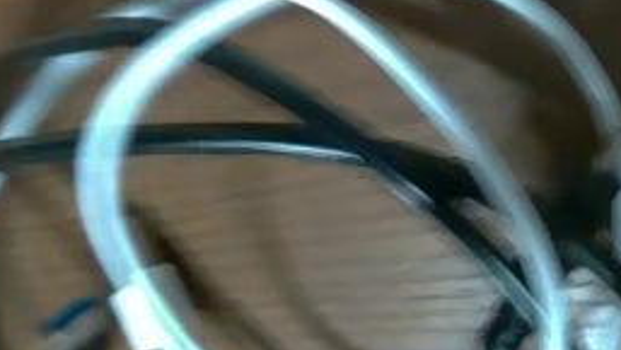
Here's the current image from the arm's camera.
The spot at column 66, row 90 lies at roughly 17.1 cm from the camera.
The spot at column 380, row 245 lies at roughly 13.7 cm from the camera.
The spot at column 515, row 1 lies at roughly 11.1 cm from the camera.
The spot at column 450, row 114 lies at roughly 12.1 cm from the camera.
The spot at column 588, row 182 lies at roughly 11.3 cm from the camera.
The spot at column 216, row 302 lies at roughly 16.3 cm from the camera.
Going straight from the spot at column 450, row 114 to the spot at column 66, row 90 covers 8.8 cm.
